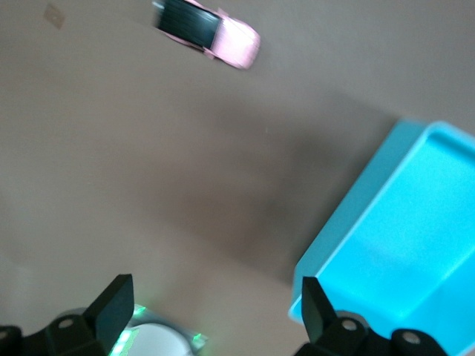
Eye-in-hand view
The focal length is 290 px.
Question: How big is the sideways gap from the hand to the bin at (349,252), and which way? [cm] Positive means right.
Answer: 19.8

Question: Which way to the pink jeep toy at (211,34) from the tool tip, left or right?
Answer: left

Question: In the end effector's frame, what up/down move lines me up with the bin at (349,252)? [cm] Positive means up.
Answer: -10.0

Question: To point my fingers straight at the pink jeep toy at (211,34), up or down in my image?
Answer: up

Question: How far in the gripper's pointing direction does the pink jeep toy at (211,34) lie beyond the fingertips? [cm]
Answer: 25.0

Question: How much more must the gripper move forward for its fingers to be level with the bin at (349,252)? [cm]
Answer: 30.5

